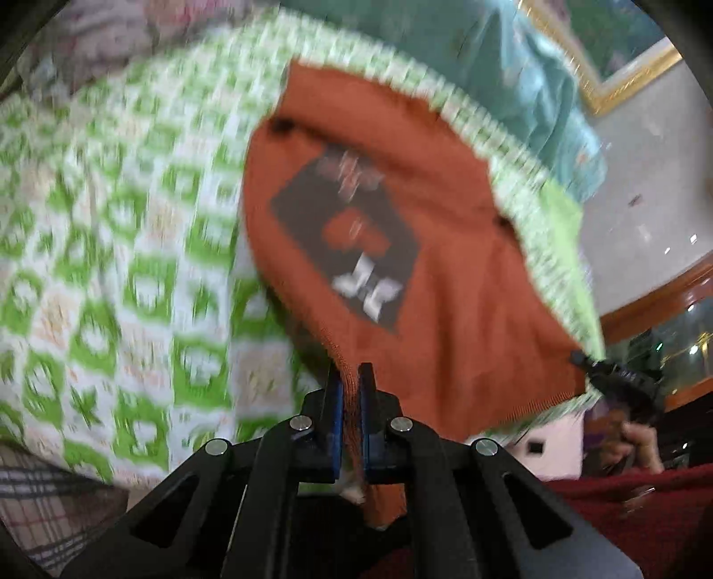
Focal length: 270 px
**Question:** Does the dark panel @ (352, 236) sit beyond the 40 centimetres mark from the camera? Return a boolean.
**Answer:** False

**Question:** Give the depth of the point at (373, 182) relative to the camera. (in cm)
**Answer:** About 28.9 centimetres.

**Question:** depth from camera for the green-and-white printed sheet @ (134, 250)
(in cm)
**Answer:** That's 14.1 centimetres.

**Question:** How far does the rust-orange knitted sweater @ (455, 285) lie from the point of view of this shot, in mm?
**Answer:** It's 290 millimetres away.

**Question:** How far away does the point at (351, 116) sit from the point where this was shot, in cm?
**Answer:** Close to 29.0 centimetres.

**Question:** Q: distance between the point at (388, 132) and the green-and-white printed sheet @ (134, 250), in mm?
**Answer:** I'd say 331 millimetres.

